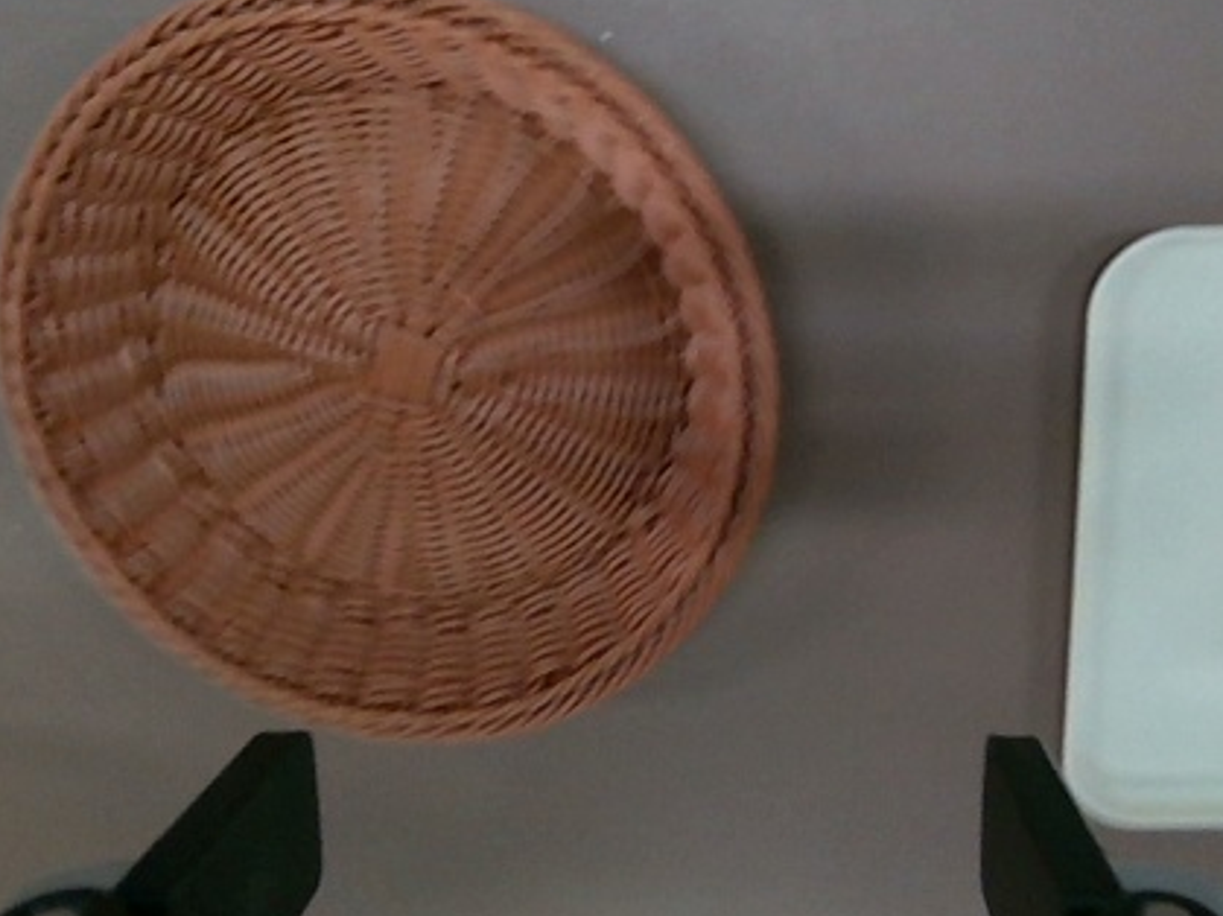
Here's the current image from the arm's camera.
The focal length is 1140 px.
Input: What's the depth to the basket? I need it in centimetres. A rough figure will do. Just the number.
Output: 45
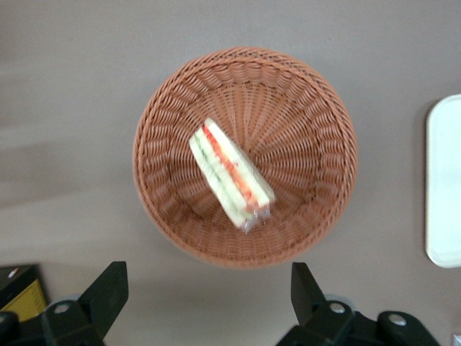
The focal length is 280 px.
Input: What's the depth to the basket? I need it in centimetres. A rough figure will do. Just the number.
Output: 38
